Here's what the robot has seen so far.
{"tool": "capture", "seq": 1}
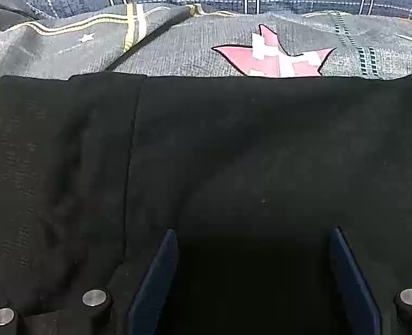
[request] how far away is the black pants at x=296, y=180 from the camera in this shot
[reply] 0.143 metres or so.
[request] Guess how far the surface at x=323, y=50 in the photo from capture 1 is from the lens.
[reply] About 0.251 metres.
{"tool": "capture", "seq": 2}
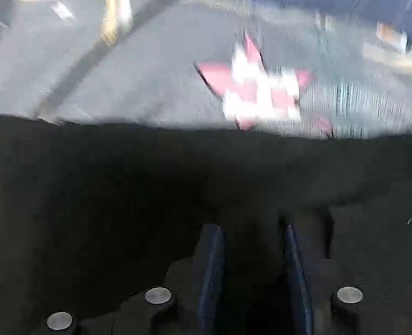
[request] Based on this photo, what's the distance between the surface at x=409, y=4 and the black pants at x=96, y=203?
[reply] 0.443 metres
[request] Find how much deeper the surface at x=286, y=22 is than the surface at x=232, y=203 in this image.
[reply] The surface at x=286, y=22 is 0.154 metres farther back.
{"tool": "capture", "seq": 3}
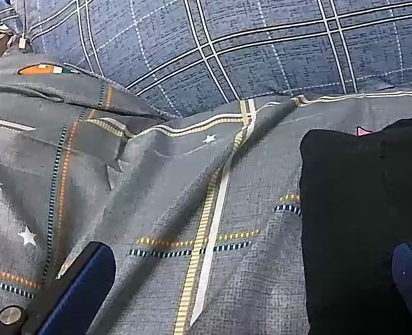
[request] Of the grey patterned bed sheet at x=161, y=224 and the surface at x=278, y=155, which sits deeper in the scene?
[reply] the surface at x=278, y=155
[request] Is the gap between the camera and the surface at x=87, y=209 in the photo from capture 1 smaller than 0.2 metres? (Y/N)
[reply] Y
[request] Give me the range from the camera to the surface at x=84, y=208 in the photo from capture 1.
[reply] Approximately 0.131 metres.
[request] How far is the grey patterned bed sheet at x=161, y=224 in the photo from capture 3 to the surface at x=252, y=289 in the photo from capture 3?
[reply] It comes to 0.101 metres.
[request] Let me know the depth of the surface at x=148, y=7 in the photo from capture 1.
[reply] It's 0.312 metres away.
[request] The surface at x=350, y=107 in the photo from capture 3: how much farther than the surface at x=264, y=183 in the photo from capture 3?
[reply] 0.055 metres behind.
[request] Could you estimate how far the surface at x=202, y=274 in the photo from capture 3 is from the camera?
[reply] About 0.223 metres.
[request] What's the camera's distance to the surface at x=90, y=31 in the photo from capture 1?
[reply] 0.276 metres.
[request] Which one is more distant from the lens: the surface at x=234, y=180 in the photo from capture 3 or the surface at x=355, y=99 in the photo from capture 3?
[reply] Looks like the surface at x=355, y=99 in the photo from capture 3.
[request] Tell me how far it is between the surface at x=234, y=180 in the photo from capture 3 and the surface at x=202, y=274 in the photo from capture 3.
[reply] 0.094 metres or so.
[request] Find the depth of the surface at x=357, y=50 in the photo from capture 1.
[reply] That's 0.255 metres.
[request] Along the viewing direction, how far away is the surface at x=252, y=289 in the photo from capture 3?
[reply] 0.178 metres or so.
